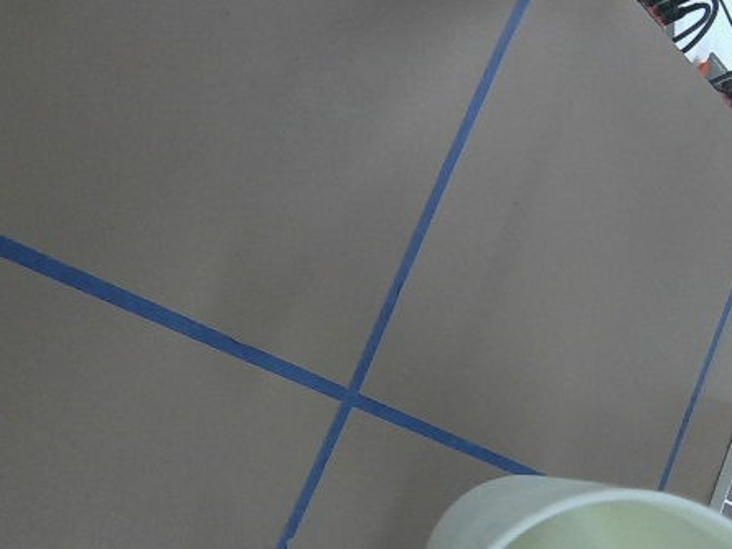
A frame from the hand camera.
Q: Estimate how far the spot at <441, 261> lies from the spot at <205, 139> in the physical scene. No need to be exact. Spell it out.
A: twenty centimetres
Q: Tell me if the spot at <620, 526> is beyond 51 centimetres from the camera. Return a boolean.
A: false
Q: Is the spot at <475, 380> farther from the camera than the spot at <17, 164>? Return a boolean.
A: true
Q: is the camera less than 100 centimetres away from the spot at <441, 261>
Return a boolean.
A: true
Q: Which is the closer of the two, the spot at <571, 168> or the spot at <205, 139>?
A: the spot at <205, 139>
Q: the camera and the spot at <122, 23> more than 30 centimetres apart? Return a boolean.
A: true
